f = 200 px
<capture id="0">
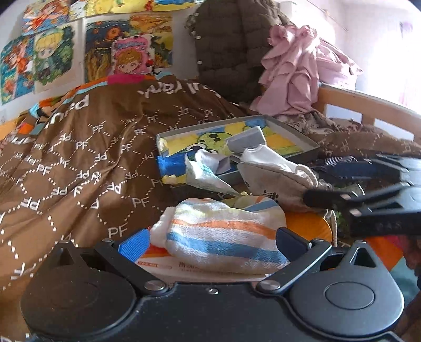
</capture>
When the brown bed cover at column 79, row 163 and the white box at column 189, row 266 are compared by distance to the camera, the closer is the white box.
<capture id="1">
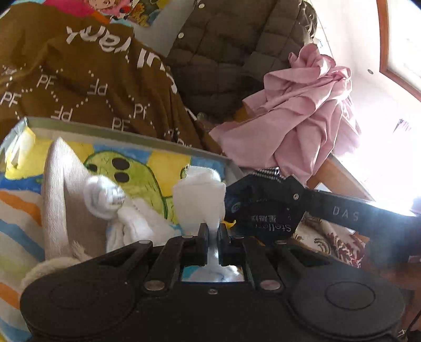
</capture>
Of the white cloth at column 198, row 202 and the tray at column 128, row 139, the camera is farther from the tray.
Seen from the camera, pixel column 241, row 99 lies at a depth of 52 centimeters.
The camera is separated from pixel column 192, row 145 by 36 centimeters.
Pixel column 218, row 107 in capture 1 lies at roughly 54 centimeters from the camera.
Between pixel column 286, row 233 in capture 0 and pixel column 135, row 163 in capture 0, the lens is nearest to pixel column 286, row 233 in capture 0.
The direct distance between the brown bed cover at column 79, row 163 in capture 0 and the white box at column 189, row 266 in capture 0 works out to 38 centimeters.
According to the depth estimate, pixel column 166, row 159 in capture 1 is 30 centimeters from the camera.
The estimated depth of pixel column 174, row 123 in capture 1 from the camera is 35 centimeters.
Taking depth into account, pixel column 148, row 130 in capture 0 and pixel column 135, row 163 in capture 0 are 14 centimeters apart.
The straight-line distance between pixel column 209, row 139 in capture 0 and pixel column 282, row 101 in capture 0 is 28 centimeters.
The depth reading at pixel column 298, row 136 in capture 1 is 37 centimeters.
